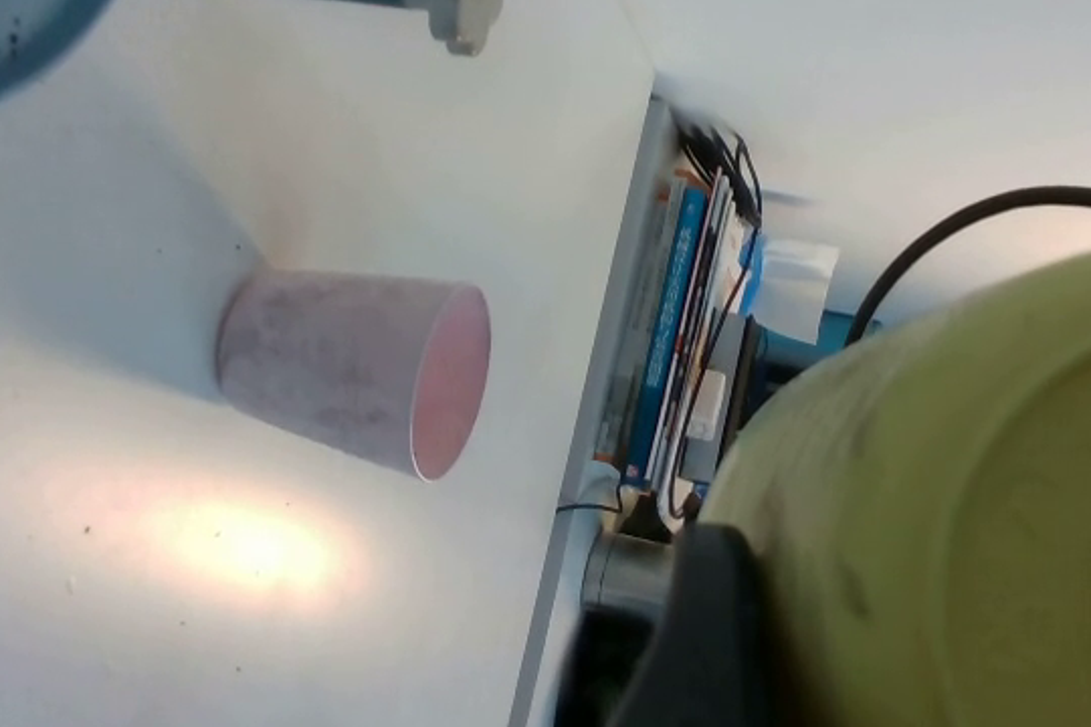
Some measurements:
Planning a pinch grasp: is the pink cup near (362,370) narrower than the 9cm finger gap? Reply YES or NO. YES
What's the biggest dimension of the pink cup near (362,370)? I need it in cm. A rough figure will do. About 11cm
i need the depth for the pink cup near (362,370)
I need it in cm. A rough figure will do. About 44cm
